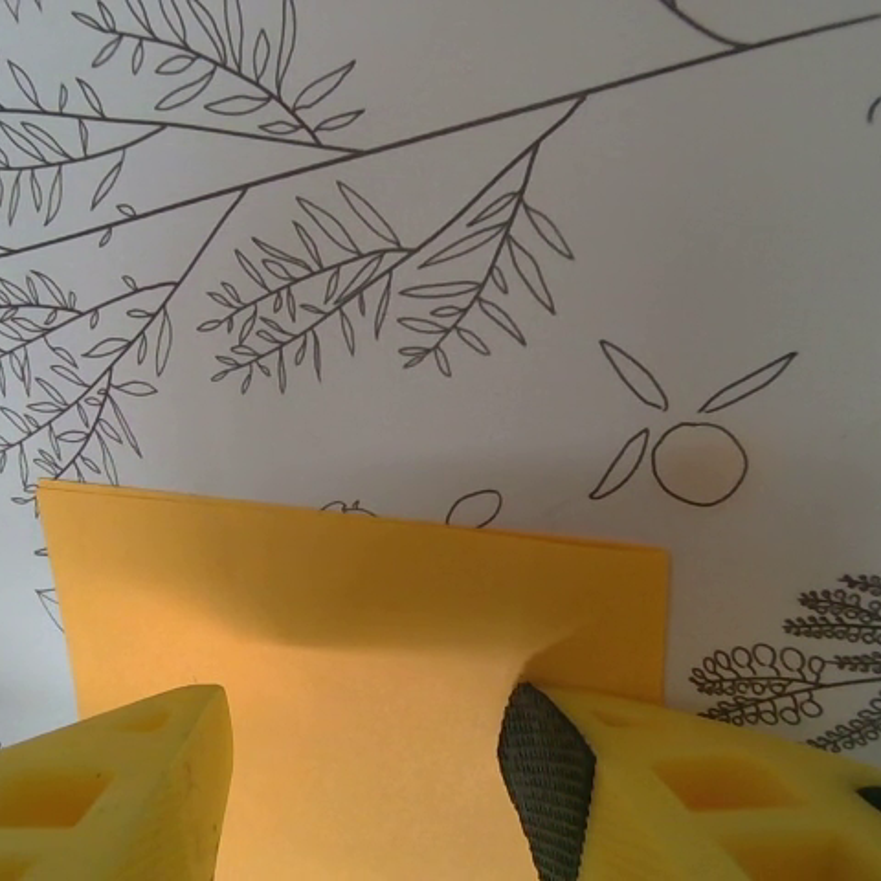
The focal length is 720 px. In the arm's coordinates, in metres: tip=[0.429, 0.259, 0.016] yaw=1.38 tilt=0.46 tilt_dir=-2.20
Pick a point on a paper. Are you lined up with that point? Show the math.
Paper: pixel (368, 643)
Spot straight below the gripper: (397, 695)
Gap right in the picture ≈ -0.004 m
Gap up in the picture ≈ 0.007 m
Picture right, in the arm's axes = (cos(yaw), sin(yaw)) = (cos(1.38), sin(1.38)) = (0.190, 0.982)
Picture up, in the arm's axes = (-sin(yaw), cos(yaw)) = (-0.982, 0.190)
Move = gap right · picture right + gap up · picture up = -0.004 · (0.190, 0.982) + 0.007 · (-0.982, 0.190) = (-0.008, -0.003) m
Target = tip + move = (0.429, 0.259) + (-0.008, -0.003) = (0.421, 0.256) m
Distance to move = √((-0.008)² + (-0.003)²) = 0.009 m
Lined up (within 0.02 m)? 0.009 < 0.02, so yes
